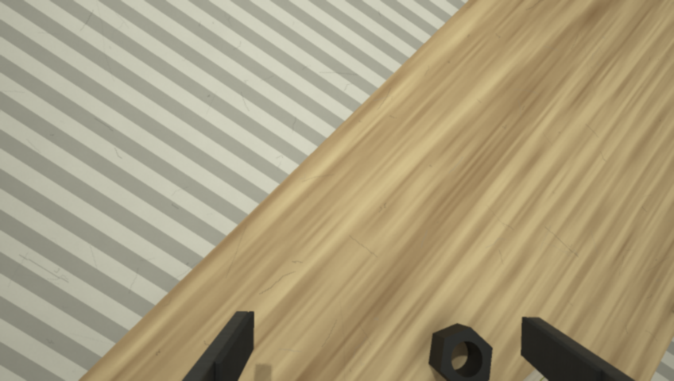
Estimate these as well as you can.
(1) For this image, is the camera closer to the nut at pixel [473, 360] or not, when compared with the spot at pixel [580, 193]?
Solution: Yes.
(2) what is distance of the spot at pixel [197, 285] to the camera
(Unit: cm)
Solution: Estimated at 17.3 centimeters.
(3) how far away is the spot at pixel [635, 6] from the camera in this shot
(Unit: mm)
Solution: Around 264 millimeters.
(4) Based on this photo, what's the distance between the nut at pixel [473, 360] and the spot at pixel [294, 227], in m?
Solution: My estimate is 0.112 meters.
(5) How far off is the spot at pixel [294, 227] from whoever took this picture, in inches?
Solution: Somewhere near 7.4 inches.
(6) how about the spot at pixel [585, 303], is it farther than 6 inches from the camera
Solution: Yes.
